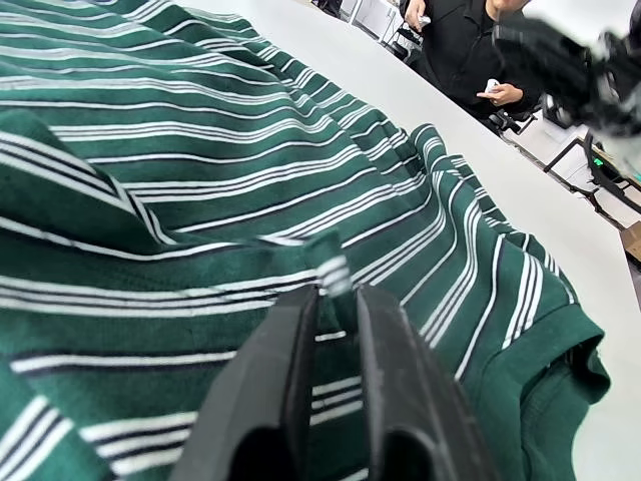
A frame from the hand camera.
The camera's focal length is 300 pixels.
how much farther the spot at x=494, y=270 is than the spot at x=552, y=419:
46 mm
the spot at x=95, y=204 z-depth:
82 mm
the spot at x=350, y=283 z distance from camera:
106 mm
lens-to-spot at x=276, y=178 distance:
159 mm
